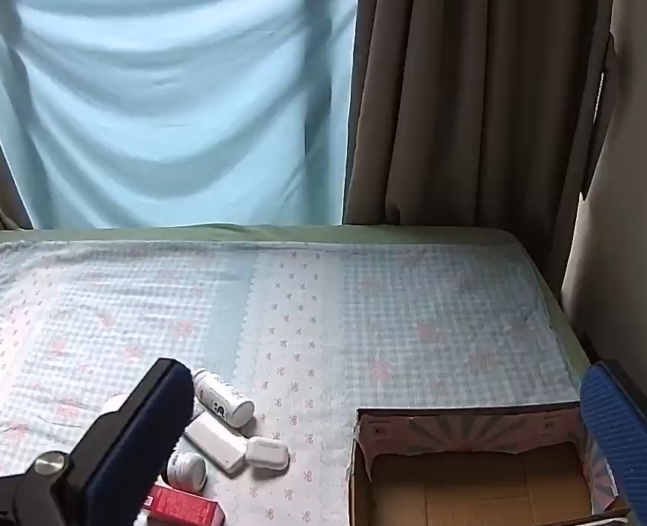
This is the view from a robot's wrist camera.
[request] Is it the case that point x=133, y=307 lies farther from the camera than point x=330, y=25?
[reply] nope
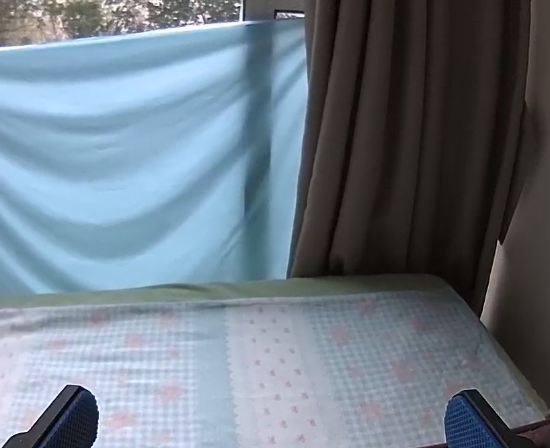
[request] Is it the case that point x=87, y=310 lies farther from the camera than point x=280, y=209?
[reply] nope
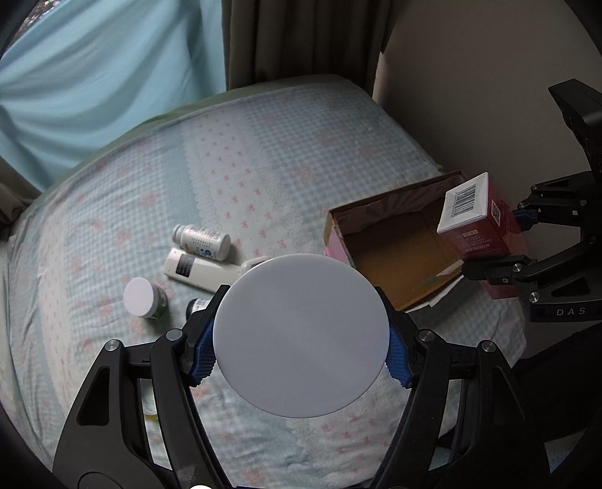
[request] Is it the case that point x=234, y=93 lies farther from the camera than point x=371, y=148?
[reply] yep
